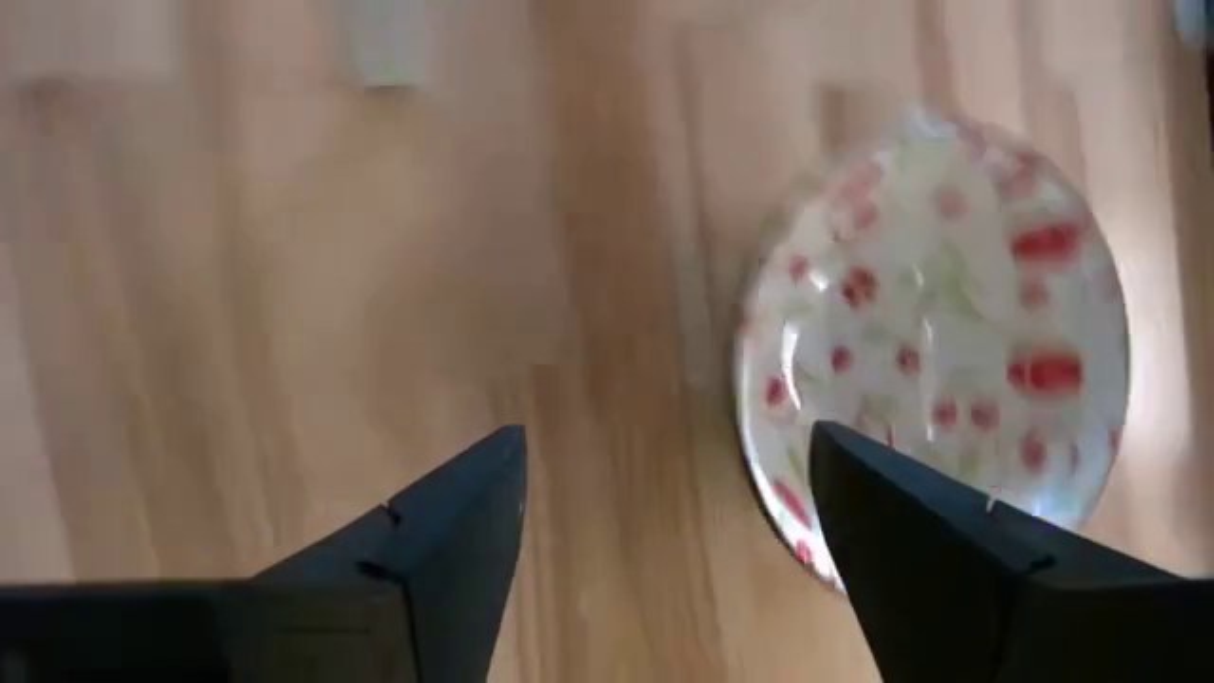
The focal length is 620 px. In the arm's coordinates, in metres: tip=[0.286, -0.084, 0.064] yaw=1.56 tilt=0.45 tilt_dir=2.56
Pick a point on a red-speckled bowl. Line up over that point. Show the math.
Red-speckled bowl: at (941, 342)
Spot straight below the gripper: (592, 409)
Error right in the picture ≈ 0.104 m
Error up in the picture ≈ 0.019 m
Picture right, in the arm's axes = (cos(yaw), sin(yaw)) = (cos(1.56), sin(1.56)) = (0.011, 1.000)
Picture up, in the arm's axes = (-sin(yaw), cos(yaw)) = (-1.000, 0.011)
Move = error right × picture right + error up × picture up = 0.104 × (0.011, 1.000) + 0.019 × (-1.000, 0.011) = (-0.018, 0.104) m
New position = tip + move = (0.286, -0.084) + (-0.018, 0.104) = (0.268, 0.020) m
Distance to move = √((-0.018)² + 0.104²) = 0.106 m
Lined up already (within 0.02 m)? 0.106 ≥ 0.02, so no
